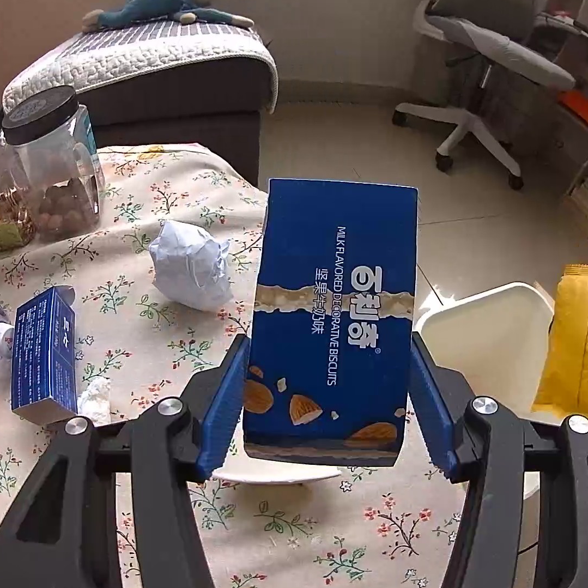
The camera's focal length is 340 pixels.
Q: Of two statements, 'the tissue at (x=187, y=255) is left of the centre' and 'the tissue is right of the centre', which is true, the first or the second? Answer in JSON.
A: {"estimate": "the first"}
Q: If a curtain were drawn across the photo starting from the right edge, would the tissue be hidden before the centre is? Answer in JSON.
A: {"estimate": "no"}
